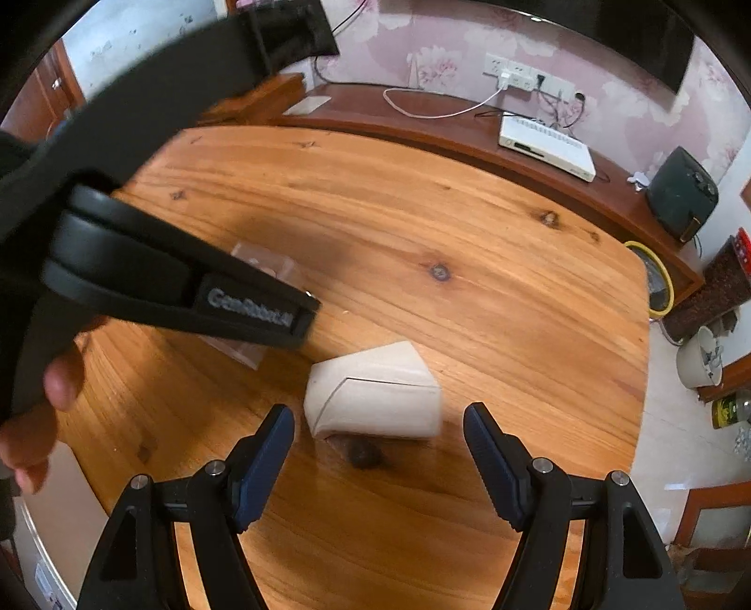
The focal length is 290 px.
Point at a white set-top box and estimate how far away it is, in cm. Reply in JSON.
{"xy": [547, 147], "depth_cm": 62.2}
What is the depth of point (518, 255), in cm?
17.4
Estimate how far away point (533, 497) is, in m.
0.07
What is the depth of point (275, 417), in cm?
10.1
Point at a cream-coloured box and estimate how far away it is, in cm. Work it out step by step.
Pixel: (376, 389)
Edges: (306, 389), (442, 391)
Apparent size = √((442 - 306)² + (391 - 389)²) = 136 px
Physical size ≈ 5.8 cm
Distance from the camera = focal length · physical size / apparent size = 290 · 5.8 / 136 = 12.4 cm
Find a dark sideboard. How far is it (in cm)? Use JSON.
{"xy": [469, 135], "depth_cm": 69.3}
